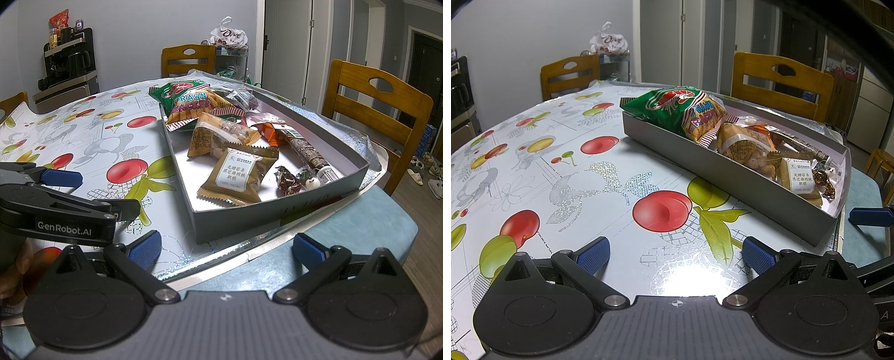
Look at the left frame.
Is the gap between the camera and the green prawn cracker bag @ column 191, row 102 smaller than 6 in? Yes or no? -> no
Is the gap between the camera and the shallow grey box @ column 265, row 213 smaller than 11 in? Yes or no? -> yes
Is the gap between the camera and the brown cake pack @ column 237, row 174 smaller than 20 in? Yes or no? -> yes
Is the gap between the camera and the tan biscuit pack @ column 219, row 135 smaller than 20 in? Yes or no? -> yes
Is the gap between the camera and the coffee machine @ column 69, row 66 smaller than 80 in? Yes or no? -> yes
Is the gap between the camera and the wrapped candy @ column 288, row 181 smaller than 6 in? Yes or no? -> no
